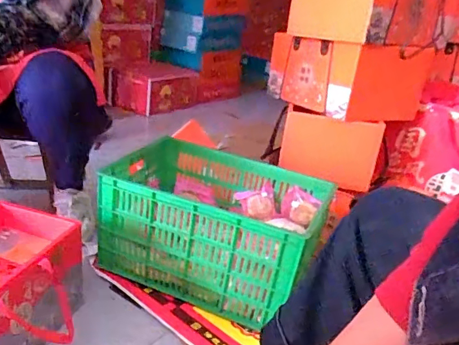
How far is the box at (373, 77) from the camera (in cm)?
121.8
